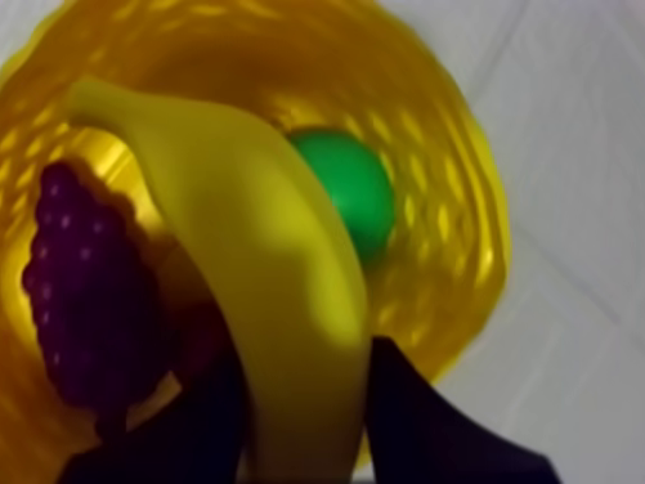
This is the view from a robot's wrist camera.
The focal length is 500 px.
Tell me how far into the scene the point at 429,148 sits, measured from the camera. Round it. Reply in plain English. Its depth is about 18 cm.
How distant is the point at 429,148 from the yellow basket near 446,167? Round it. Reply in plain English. Around 1 cm, point to point.
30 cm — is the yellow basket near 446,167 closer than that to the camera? Yes
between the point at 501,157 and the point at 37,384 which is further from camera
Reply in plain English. The point at 501,157 is the farther one.
